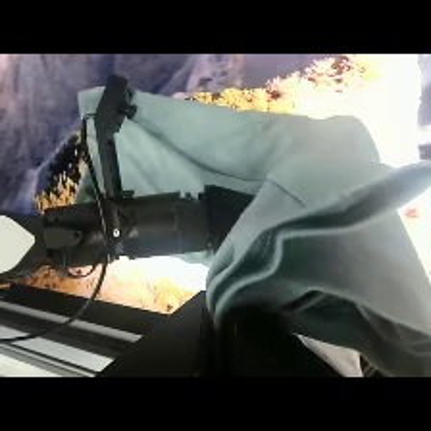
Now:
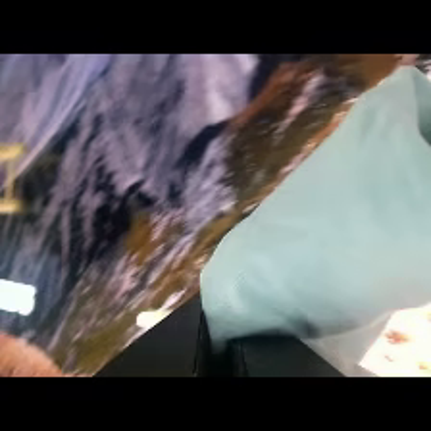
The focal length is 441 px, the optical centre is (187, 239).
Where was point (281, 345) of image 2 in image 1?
on the gripper
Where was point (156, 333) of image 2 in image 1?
on the gripper
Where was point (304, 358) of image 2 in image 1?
on the gripper
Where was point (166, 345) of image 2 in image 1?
on the gripper
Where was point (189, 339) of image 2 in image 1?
on the gripper
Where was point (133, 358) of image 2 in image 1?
on the gripper
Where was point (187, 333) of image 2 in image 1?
on the gripper
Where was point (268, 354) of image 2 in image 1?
on the gripper
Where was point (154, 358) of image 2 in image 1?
on the gripper
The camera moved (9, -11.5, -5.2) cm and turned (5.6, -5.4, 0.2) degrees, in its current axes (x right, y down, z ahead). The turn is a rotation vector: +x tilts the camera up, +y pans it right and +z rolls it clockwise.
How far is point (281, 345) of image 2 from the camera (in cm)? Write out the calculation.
In image 1: it moves with the camera, so can't triangulate
Depth by eye ≈ 11.6 cm
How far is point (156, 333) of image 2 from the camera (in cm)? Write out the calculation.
In image 1: it moves with the camera, so can't triangulate
Depth by eye ≈ 12.4 cm
